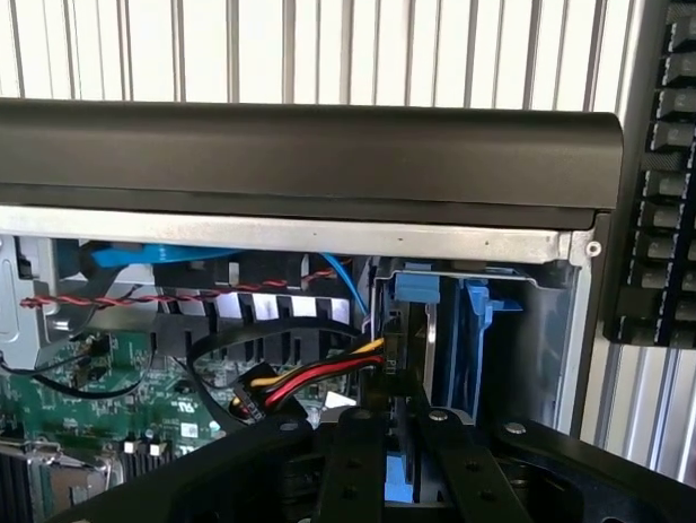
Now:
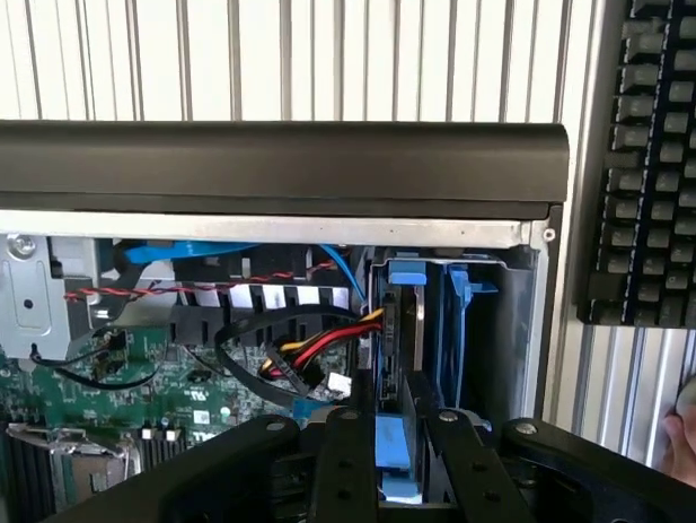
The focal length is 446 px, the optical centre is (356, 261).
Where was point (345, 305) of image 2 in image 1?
[346, 319]
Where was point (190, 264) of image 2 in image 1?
[171, 269]
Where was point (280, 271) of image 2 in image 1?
[272, 279]
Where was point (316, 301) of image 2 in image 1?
[313, 313]
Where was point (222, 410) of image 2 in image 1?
[211, 424]
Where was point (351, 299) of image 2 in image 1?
[352, 313]
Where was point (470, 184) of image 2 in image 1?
[499, 185]
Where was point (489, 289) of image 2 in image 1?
[511, 308]
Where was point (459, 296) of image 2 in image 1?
[478, 315]
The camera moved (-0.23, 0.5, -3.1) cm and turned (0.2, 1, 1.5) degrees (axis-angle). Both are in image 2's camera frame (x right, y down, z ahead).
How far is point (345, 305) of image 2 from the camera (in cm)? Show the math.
Match in image 1: (346, 319)
Lens distortion: small
Corrected for the turn = (346, 319) rotated by (-0.2, -1, -1.5) degrees = (340, 321)
Parallax in y = 321 - 305 = 16 px
Pixels from centre = 321 - 261 = 60 px
Depth = (focal length * move down - pixels from centre * move ahead) / parallax = (446 * 0.5 - 60 * (-3.1)) / 16 = (223 - (-186)) / 16 = 409 / 16 = 25.6 cm
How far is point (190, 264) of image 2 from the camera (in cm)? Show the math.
Match in image 1: (171, 269)
Lens distortion: small
Corrected for the turn = (171, 269) rotated by (-0.2, -1, -1.5) degrees = (162, 276)
Parallax in x = 162 - 190 = -28 px
Pixels from centre = 162 - 356 = -194 px
Depth = (focal length * move right - pixels from centre * move ahead) / parallax = (446 * (-0.23) - (-194) * (-3.1)) / (-28) = (-102.58 - 601.4) / (-28) = -703.98 / (-28) = 25.1 cm
